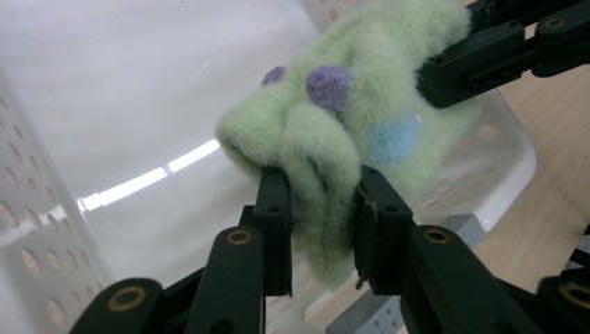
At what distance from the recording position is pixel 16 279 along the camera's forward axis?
2.91 inches

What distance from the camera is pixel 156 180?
0.162 meters

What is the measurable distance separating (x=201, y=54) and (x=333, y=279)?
0.525ft

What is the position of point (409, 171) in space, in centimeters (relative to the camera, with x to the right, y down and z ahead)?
(3.8, 0.1, 9.9)

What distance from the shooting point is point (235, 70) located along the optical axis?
0.651 feet

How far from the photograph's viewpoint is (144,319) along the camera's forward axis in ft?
0.164

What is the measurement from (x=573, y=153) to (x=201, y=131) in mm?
385

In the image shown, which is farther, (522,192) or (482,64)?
(522,192)

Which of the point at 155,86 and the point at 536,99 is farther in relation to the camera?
the point at 536,99

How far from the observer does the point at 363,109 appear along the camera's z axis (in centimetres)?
9.3

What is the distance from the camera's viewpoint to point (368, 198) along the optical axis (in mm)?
81

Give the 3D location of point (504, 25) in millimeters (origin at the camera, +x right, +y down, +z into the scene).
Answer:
(77, -52, 110)

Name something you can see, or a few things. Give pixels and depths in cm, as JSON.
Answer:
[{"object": "white basket", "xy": [42, 202], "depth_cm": 11.4}, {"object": "green plush toy", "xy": [348, 131], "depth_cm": 9.6}]

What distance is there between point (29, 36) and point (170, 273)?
5.68 inches

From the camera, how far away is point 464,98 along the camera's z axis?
120 millimetres

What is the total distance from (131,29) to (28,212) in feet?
0.418

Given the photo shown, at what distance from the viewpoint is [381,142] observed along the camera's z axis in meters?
0.096

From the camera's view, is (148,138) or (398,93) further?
(148,138)
